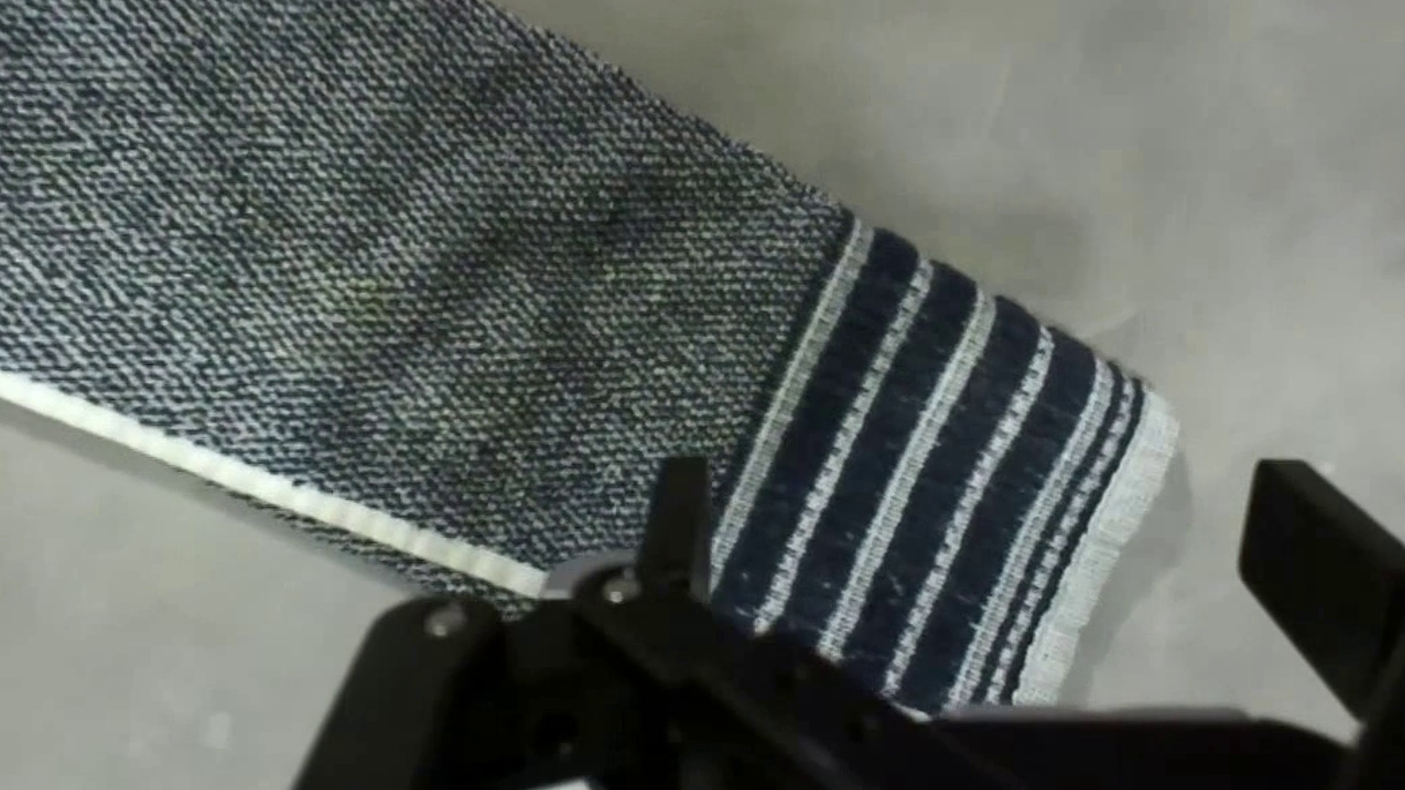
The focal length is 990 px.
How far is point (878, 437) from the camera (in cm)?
27.1
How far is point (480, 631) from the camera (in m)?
0.106
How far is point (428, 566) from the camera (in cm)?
25.5
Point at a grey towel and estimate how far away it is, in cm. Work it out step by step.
Pixel: (351, 252)
Edges: (386, 562), (601, 63)
Span in the image = sqrt((601 - 386)**2 + (562 - 63)**2) = 543 px
Real span ~ 14.0 cm
Depth = focal length * real span / span in the image = 990 * 14.0 / 543 = 25.5 cm
